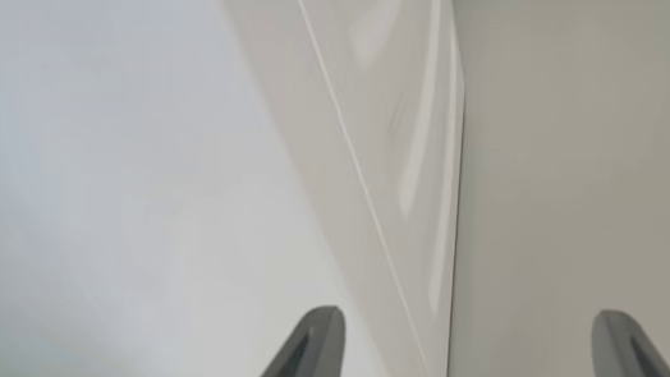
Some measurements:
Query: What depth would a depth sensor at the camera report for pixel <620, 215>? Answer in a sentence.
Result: Pixel <620, 215> sits 482 millimeters from the camera.
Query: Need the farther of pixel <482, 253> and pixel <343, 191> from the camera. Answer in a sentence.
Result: Of pixel <482, 253> and pixel <343, 191>, the one farther from the camera is pixel <482, 253>.
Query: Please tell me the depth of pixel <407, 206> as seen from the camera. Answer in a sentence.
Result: Pixel <407, 206> lies at roughly 323 millimeters from the camera.
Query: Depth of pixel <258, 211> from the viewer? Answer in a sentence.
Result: The distance between the lens and pixel <258, 211> is 202 millimeters.
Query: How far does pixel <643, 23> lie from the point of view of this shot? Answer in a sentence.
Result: In this image, the depth of pixel <643, 23> is roughly 650 millimeters.
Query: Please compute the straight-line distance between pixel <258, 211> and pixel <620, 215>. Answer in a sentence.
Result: The 3D distance between pixel <258, 211> and pixel <620, 215> comes to 379 millimeters.
